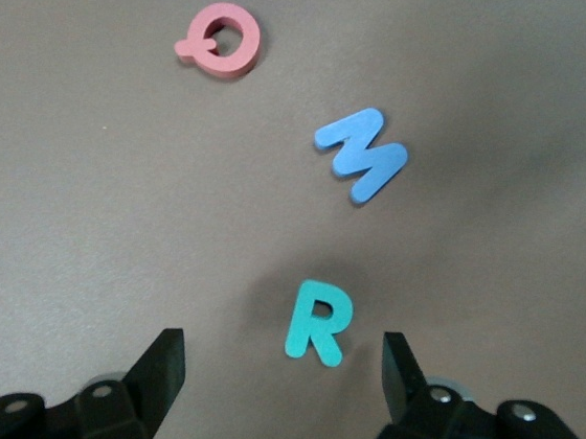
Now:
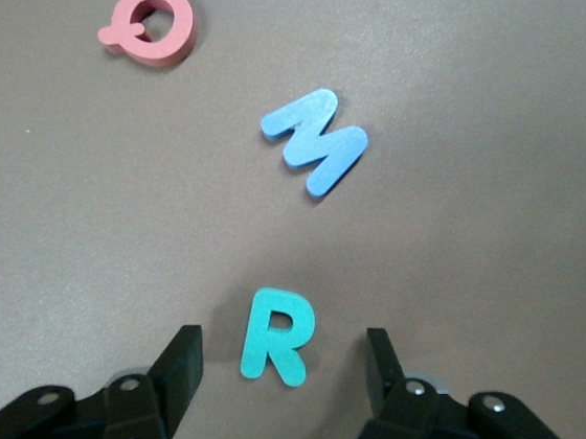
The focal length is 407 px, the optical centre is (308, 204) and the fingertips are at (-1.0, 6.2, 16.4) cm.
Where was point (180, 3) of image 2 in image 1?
[249, 24]
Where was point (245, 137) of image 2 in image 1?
[299, 145]
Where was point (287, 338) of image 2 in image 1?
[327, 325]
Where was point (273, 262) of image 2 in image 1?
[317, 258]
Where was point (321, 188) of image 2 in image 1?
[364, 196]
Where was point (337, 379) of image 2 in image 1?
[366, 364]
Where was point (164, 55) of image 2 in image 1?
[232, 69]
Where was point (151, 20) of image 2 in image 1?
[220, 35]
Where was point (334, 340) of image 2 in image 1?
[367, 329]
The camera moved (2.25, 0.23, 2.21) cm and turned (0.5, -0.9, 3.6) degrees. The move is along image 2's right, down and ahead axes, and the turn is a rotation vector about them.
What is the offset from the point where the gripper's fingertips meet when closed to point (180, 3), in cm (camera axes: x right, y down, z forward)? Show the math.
Same point in image 1: (249, 24)
Lens distortion: small
Without the rotation = (249, 24) rotated by (-0.5, 0.9, -3.6) degrees = (245, 32)
Shift in x = 245 − 180 = 65 px
Pixels from centre = 245 − 308 = -63 px
Depth = (focal length × move right − pixels from centre × move ahead) / shift = (407 × 2.25 − (-63) × 2.21) / 65 = (915.75 − (-139.23)) / 65 = 1054.98 / 65 = 16.2 cm
Right of the camera = (x − centre x) × depth / focal length = (180 − 308) × 16.2 / 407 = -5.1 cm
Down from the camera = (y − centre y) × depth / focal length = (3 − 204) × 16.2 / 407 = -8.0 cm
Offset = (right, down, depth) − fingertips = (-5.1, -8.0, 16.2) − (-1.0, 6.2, 16.4) = (-4.1, -14.2, -0.2) cm
Would closing now pinch that exact spot? no
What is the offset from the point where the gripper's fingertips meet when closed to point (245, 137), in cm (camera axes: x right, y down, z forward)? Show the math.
Same point in image 1: (299, 145)
Lens distortion: small
Without the rotation = (299, 145) rotated by (-0.5, 0.9, -3.6) degrees = (302, 149)
Shift in x = 302 − 245 = 57 px
Pixels from centre = 302 − 308 = -6 px
Depth = (focal length × move right − pixels from centre × move ahead) / shift = (407 × 2.25 − (-6) × 2.21) / 57 = (915.75 − (-13.26)) / 57 = 929.01 / 57 = 16.3 cm
Right of the camera = (x − centre x) × depth / focal length = (245 − 308) × 16.3 / 407 = -2.5 cm
Down from the camera = (y − centre y) × depth / focal length = (137 − 204) × 16.3 / 407 = -2.7 cm
Offset = (right, down, depth) − fingertips = (-2.5, -2.7, 16.3) − (-1.0, 6.2, 16.4) = (-1.5, -8.9, -0.1) cm
Would closing now pinch that exact spot? no
